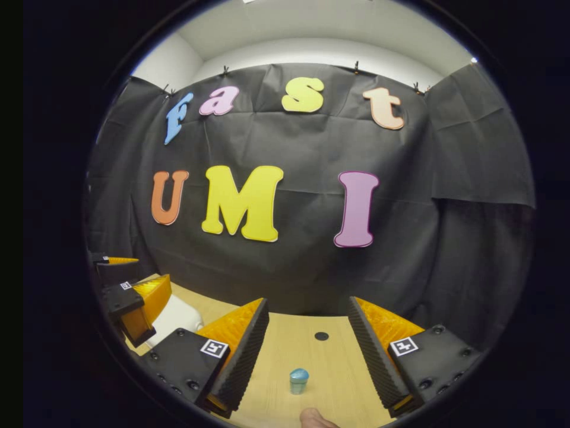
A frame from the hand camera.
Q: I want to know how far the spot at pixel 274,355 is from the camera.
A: ~48.2 centimeters.
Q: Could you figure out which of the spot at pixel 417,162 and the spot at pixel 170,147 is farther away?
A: The spot at pixel 170,147.
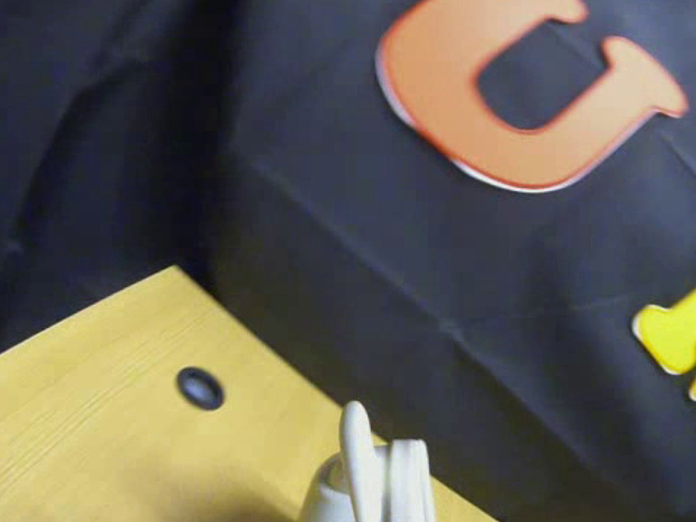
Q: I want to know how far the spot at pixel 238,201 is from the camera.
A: ~50.1 centimeters.
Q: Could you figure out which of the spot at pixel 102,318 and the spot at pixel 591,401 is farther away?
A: The spot at pixel 591,401.
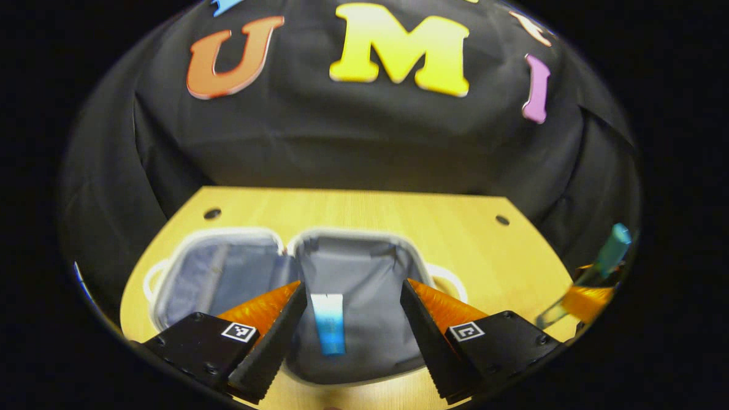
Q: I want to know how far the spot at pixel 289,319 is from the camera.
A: ~9.2 centimeters.
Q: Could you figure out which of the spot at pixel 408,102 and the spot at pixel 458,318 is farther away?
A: The spot at pixel 408,102.
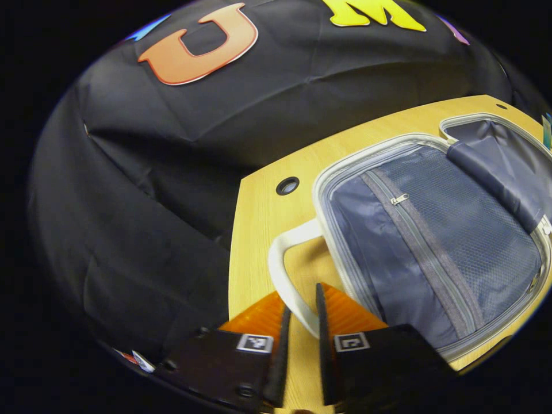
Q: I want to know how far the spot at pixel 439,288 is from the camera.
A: ~9.0 centimeters.
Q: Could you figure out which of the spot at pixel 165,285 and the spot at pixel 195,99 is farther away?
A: The spot at pixel 165,285.
